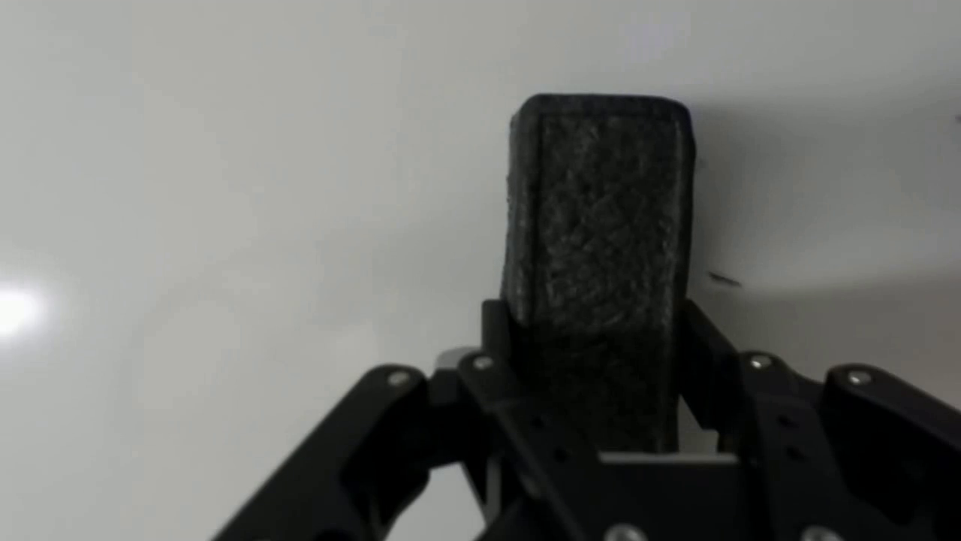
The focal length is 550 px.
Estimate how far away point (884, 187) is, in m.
0.186
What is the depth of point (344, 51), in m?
0.185
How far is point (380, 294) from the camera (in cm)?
19.3
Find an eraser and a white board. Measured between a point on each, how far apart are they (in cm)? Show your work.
Eraser: pixel (604, 219), depth ≈ 14.5 cm
White board: pixel (263, 188), depth ≈ 18.9 cm
Offset in the image plane ≈ 10.8 cm
Depth offset = 18.9 − 14.5 = 4.4 cm
Distance = √(offset in the image plane² + depth offset²) = √(10.8² + 4.4²) = 11.7 cm
